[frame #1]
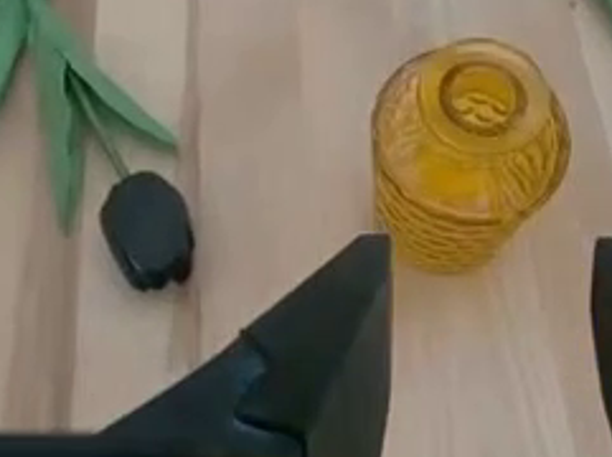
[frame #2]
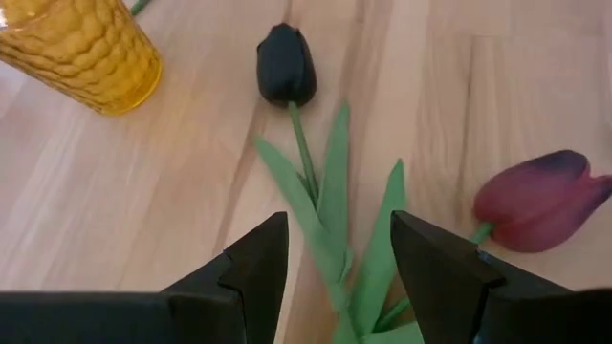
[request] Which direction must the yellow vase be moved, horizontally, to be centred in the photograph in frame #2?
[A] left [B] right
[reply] B
